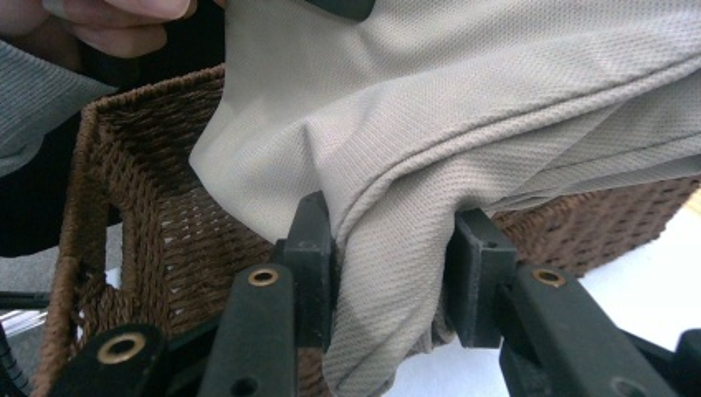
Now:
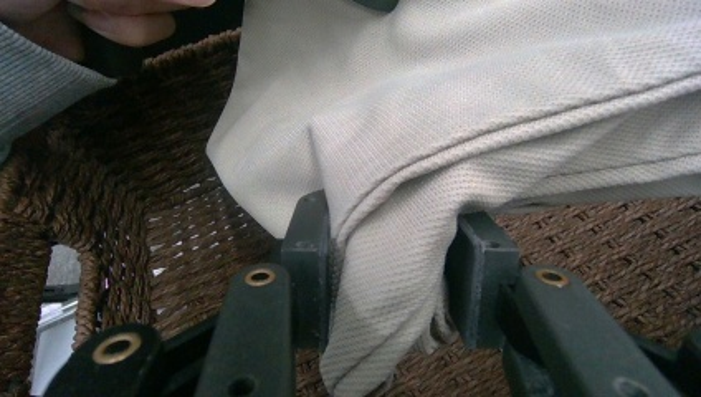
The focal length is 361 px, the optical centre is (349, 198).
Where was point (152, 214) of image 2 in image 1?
[164, 198]
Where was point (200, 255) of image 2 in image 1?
[203, 228]
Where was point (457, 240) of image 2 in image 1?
on the gripper
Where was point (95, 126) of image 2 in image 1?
[131, 125]
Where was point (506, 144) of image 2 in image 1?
moved
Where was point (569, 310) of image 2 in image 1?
on the gripper
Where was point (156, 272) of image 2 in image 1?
[167, 240]
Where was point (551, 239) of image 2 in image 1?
hidden
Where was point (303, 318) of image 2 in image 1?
on the gripper
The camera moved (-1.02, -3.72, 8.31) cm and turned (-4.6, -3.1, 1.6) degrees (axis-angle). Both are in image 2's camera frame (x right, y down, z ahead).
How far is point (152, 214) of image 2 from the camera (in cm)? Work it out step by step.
Match in image 1: (164, 198)
Lens distortion: small
Without the rotation = (164, 198) rotated by (4.6, 3.1, -1.6) degrees = (187, 174)
Disparity in y = 174 - 214 = -40 px
Pixels from centre = 174 - 198 = -24 px
Depth = (focal length · move down - pixels from centre · move ahead) / disparity = (361 · (-3.72) - (-24) · 8.31) / (-40) = (-1342.92 - (-199.44)) / (-40) = -1143.48 / (-40) = 28.6 cm
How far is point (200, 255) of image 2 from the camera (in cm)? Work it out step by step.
Match in image 1: (203, 228)
Lens distortion: small
Without the rotation = (203, 228) rotated by (4.6, 3.1, -1.6) degrees = (226, 202)
Disparity in y = 202 - 255 = -53 px
Pixels from centre = 202 - 198 = 4 px
Depth = (focal length · move down - pixels from centre · move ahead) / disparity = (361 · (-3.72) - 4 · 8.31) / (-53) = (-1342.92 - 33.24) / (-53) = -1376.16 / (-53) = 26.0 cm
